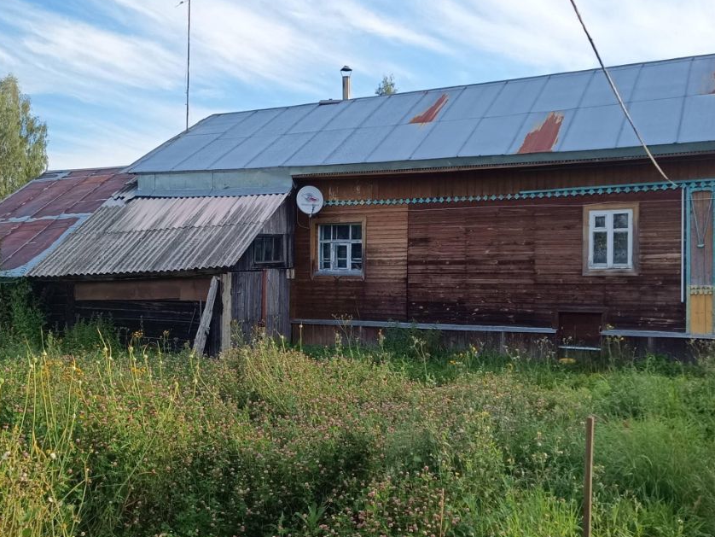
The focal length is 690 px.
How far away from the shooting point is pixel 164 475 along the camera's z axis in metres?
5.17

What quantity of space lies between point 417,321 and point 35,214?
377 inches

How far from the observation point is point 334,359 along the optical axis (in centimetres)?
857

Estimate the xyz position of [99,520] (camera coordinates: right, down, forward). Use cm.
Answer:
(-186, 181, 489)

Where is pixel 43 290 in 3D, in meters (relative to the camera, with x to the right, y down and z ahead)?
(-6.25, 0.44, 13.54)

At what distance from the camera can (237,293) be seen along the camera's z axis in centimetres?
1215

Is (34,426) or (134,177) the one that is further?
(134,177)

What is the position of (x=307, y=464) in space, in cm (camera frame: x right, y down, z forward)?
(-37, 146, 513)

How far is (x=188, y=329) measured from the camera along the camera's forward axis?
39.9 feet

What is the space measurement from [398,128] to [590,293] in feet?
17.2

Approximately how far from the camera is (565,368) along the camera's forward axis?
35.2 feet

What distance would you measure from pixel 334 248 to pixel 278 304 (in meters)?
1.59

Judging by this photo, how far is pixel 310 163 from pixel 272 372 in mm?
6676

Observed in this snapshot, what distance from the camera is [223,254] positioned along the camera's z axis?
11771 mm

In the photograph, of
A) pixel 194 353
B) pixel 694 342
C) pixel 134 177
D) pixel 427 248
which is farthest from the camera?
pixel 134 177

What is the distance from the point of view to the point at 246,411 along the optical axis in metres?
6.32

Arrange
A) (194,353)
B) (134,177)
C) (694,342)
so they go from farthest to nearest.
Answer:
(134,177), (694,342), (194,353)

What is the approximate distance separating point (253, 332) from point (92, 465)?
23.1 feet

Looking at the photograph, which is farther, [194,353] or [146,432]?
[194,353]

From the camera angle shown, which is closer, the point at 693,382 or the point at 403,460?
the point at 403,460

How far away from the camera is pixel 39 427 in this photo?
5.48 m

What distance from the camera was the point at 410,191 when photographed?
1314cm

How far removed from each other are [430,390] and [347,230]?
22.4 feet
